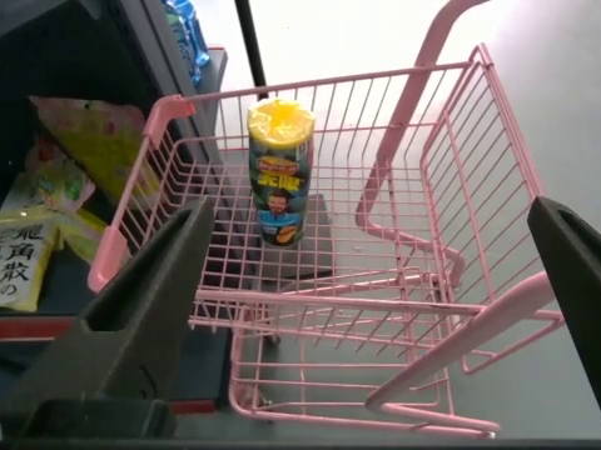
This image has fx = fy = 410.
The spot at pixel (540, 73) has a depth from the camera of 1617 mm.
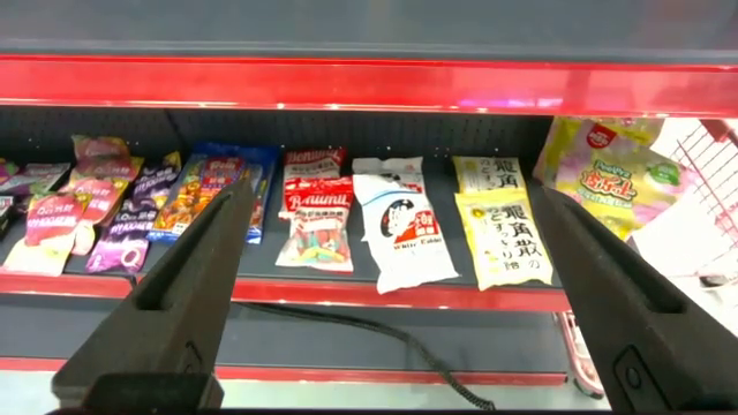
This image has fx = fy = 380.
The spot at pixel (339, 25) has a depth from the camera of 282 mm.
